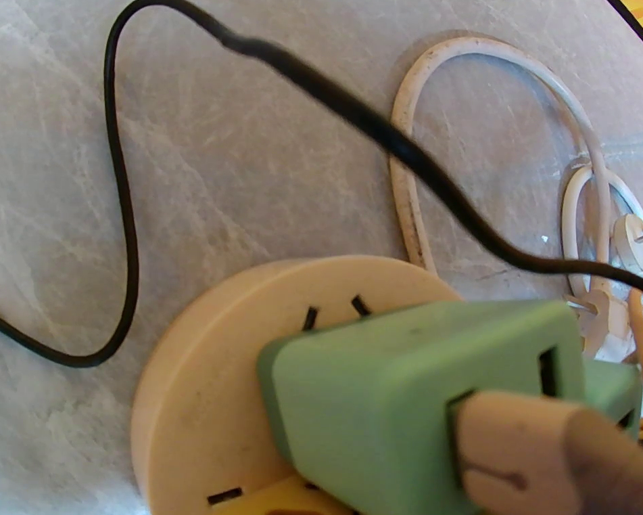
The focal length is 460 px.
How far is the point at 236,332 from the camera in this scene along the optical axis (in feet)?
0.277

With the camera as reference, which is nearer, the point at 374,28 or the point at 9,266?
the point at 9,266

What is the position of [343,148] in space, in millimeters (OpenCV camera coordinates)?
(7, -32, 133)

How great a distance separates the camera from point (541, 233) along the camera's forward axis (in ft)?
0.591

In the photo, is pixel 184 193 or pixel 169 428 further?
pixel 184 193

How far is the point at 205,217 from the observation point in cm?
11.3

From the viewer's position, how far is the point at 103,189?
10.0 centimetres

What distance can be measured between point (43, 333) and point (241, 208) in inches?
2.40

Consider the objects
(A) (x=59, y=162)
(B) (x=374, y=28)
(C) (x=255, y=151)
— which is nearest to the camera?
(A) (x=59, y=162)

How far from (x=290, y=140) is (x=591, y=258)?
168 mm

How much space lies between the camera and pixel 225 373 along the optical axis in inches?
3.27

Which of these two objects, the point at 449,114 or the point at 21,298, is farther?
the point at 449,114

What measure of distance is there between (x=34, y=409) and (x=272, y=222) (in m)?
0.081

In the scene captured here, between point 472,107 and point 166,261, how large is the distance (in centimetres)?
12.7

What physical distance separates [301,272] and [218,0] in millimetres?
86

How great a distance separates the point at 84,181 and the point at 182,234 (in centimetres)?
2.9

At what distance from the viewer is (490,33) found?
17.4cm

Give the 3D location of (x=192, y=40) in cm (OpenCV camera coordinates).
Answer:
(-3.6, -5.9, 11.1)

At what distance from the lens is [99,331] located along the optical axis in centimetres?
9.8

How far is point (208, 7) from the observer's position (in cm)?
11.4

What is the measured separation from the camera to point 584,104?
0.698ft

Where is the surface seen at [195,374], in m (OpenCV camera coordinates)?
(-0.023, 0.022, 0.080)

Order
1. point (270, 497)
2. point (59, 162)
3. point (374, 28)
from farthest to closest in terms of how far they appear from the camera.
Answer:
point (374, 28)
point (59, 162)
point (270, 497)
